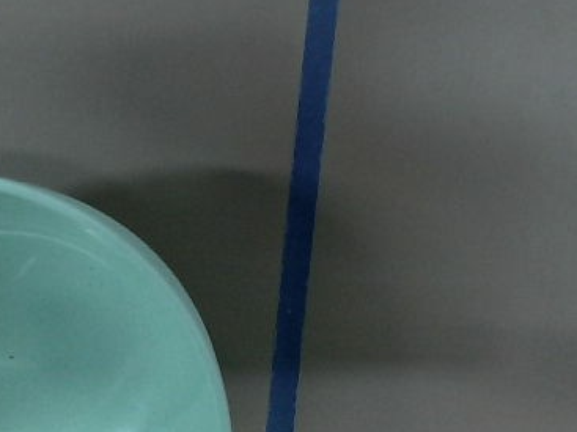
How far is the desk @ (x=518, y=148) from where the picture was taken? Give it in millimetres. roughly 244 millimetres
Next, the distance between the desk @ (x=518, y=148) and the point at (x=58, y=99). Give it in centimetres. roughly 15.2 centimetres
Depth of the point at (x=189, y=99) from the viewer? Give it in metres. roughly 0.241 metres
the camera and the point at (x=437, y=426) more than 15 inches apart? no
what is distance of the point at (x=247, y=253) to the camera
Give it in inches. roughly 9.9 inches
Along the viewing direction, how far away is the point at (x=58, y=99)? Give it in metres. roughly 0.242 metres
